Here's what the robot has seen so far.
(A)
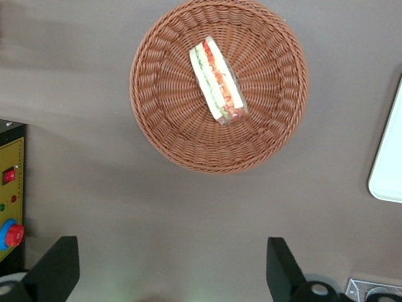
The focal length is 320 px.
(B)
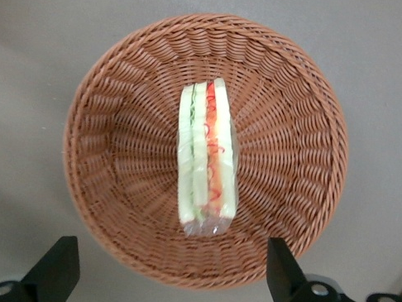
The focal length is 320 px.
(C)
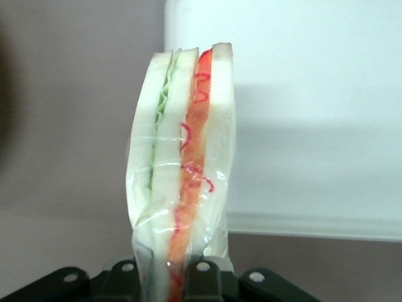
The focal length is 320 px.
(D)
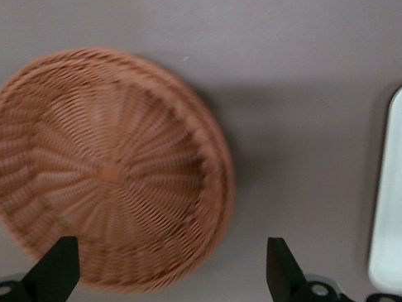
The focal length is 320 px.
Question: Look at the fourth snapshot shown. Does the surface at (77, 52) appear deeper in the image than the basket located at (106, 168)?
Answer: Nope

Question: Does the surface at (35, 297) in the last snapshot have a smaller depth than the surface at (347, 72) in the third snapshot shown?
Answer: Yep

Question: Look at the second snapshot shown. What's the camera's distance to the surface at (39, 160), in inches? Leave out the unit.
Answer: 15.4

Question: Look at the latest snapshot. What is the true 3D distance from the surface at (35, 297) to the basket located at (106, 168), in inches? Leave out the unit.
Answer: 11.5

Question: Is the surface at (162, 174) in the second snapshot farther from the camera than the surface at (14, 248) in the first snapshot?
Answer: Nope

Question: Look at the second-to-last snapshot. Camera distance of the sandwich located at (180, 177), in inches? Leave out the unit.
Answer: 5.1

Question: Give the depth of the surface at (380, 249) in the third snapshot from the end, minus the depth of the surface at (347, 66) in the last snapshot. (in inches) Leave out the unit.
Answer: 2.5

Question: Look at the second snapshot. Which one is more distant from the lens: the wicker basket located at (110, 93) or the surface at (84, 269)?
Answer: surface at (84, 269)

